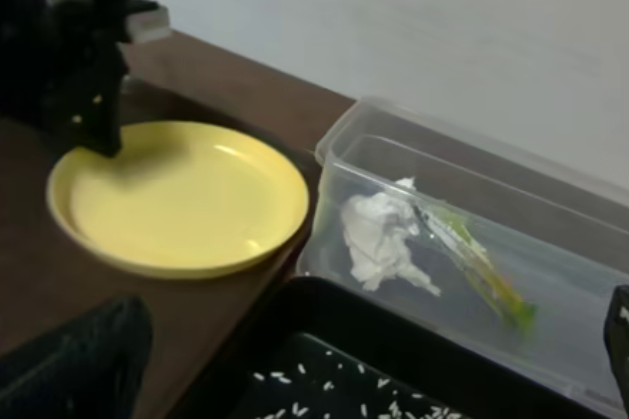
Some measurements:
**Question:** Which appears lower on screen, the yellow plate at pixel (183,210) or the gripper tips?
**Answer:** The gripper tips.

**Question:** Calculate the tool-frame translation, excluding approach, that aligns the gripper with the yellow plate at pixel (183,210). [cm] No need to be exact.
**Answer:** Left 14 cm / down 11 cm.

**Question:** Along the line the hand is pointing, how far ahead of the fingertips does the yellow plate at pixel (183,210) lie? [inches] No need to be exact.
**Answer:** 9 in.

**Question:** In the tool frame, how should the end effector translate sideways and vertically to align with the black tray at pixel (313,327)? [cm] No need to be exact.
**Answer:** Left 4 cm / down 14 cm.

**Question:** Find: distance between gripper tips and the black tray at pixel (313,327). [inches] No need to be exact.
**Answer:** 8 in.

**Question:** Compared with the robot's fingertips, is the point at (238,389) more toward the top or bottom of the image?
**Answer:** Bottom.

